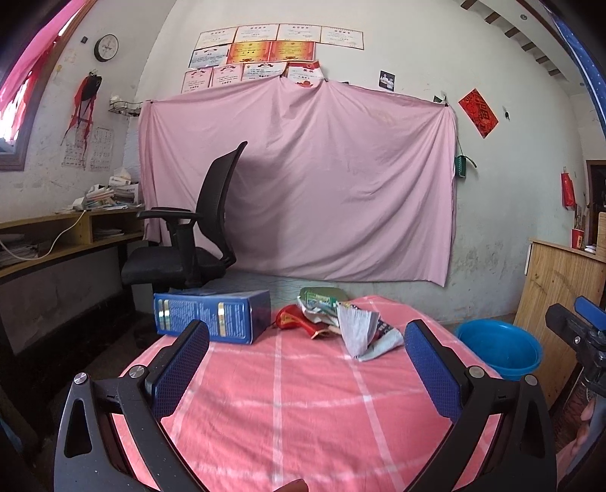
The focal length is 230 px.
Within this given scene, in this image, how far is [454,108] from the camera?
107.6 centimetres

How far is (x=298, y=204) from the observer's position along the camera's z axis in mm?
1160

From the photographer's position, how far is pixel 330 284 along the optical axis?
4.151 ft

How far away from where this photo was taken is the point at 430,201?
1.158 m

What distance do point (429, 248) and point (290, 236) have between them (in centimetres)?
80.8

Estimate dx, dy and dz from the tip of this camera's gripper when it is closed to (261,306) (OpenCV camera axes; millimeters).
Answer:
(-73, 53, 258)

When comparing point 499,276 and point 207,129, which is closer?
point 207,129

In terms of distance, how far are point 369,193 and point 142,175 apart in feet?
4.099

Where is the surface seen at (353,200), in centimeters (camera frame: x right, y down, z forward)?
(25.6, -28.6, 116.1)

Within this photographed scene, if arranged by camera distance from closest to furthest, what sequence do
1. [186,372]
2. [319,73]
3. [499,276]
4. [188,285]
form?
[186,372], [188,285], [319,73], [499,276]

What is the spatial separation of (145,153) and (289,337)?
4.241 feet

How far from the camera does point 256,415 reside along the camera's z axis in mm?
202

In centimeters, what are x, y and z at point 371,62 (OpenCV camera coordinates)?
(42.0, -119.6, 102.4)

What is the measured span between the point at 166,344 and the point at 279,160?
1.027 metres

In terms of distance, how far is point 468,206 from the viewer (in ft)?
3.955

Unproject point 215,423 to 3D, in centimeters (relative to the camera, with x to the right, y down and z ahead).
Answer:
(-9.0, 17.1, 17.8)

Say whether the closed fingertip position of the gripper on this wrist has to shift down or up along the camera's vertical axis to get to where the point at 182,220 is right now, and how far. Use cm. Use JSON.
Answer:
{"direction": "up", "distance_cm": 14.9}

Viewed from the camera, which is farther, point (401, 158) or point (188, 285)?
point (401, 158)

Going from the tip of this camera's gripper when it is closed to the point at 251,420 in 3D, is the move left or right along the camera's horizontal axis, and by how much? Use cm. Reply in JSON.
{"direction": "left", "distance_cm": 5.5}

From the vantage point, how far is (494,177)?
3.818 ft

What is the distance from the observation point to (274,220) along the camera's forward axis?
3.830 feet

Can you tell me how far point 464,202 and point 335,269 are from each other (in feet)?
3.153

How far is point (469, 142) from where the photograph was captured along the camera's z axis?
3.679 ft

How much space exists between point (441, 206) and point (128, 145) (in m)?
1.984

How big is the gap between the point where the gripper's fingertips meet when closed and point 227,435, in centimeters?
16.3

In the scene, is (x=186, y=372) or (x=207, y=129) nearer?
(x=186, y=372)

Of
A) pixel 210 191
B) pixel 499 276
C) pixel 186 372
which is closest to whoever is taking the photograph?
pixel 186 372
